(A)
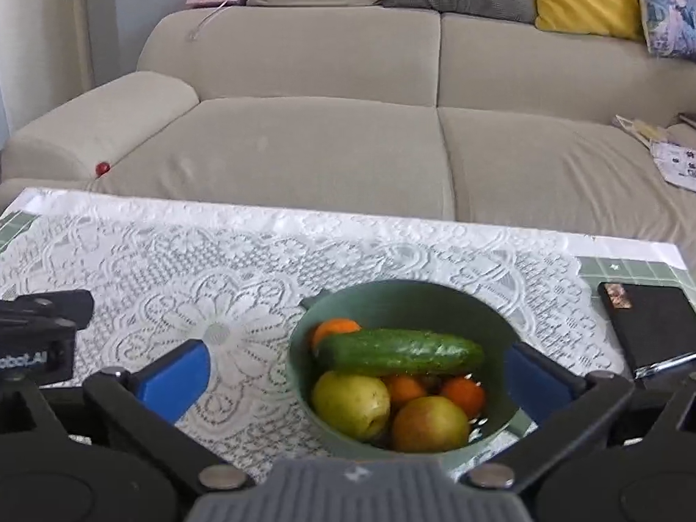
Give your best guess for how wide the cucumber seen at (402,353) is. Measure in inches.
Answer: 1.5 inches
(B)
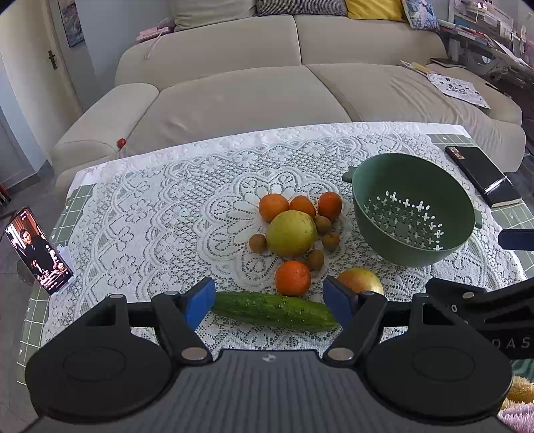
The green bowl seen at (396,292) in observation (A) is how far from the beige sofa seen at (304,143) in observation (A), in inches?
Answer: 23.2 inches
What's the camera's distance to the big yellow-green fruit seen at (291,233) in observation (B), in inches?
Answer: 12.5 inches
